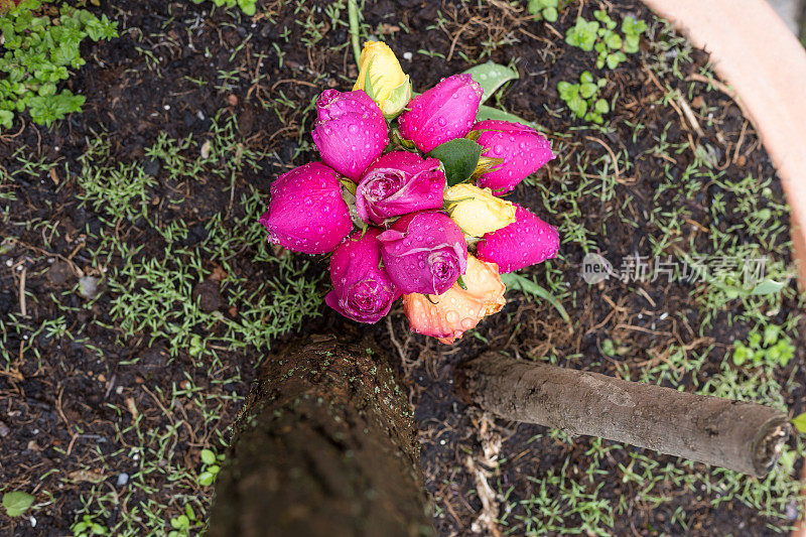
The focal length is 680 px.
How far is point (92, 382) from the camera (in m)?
0.42
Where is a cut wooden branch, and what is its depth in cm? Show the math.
Position in the image: (628, 413)
Edges: (461, 377), (782, 443)
Apparent size = √((782 − 461)² + (443 − 377)²) = 328 px
True size ≈ 14.9 cm
Distance from the camera = focal length × true size / apparent size = 680 × 14.9 / 328 = 30.9 cm
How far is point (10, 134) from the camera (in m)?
0.41
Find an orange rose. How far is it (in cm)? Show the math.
Position in the image: (457, 303)
Edges: (411, 328), (501, 281)
Apparent size = √((501 − 411)² + (328 − 281)²) = 102 px
True size ≈ 4.6 cm
Distance from the camera = focal length × true size / apparent size = 680 × 4.6 / 102 = 30.7 cm
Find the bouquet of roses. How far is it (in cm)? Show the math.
Position in the image: (413, 200)
Edges: (318, 98), (504, 303)
Apparent size = √((504 − 318)² + (303 − 98)²) = 277 px
True size ≈ 12.2 cm
Distance from the camera = focal length × true size / apparent size = 680 × 12.2 / 277 = 29.9 cm
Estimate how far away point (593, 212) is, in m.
0.45
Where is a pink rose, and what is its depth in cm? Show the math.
Position in the image: (361, 279)
Edges: (357, 232), (364, 321)
Apparent size = √((364 − 357)² + (321 − 232)²) = 89 px
True size ≈ 3.9 cm
Distance from the camera = focal length × true size / apparent size = 680 × 3.9 / 89 = 29.8 cm
